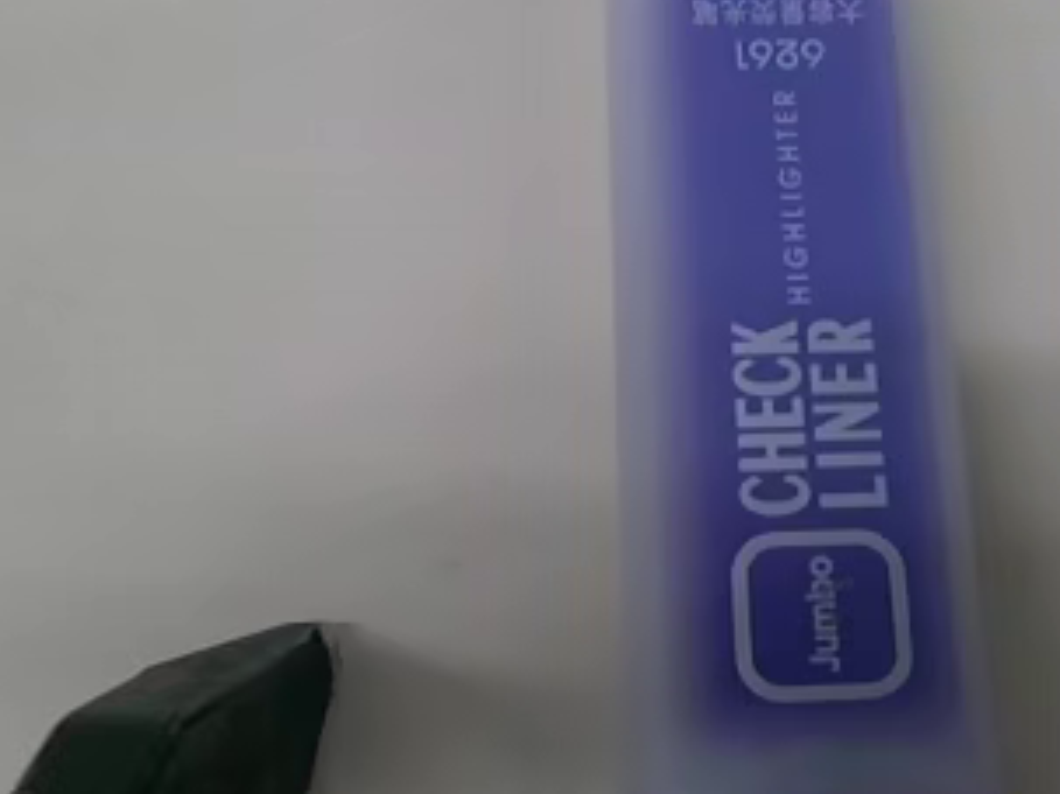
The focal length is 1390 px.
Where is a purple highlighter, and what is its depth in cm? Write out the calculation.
Pixel: (806, 722)
Edge pixels: (635, 617), (966, 596)
Size in the image = sqrt((966 - 635)**2 + (617 - 596)**2) = 332 px
Actual size ~ 2.2 cm
Distance from the camera = focal length * actual size / size in the image = 1390 * 2.2 / 332 = 9.2 cm
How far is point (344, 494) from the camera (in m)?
0.106
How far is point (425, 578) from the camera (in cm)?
10.4
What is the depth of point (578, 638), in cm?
10.4
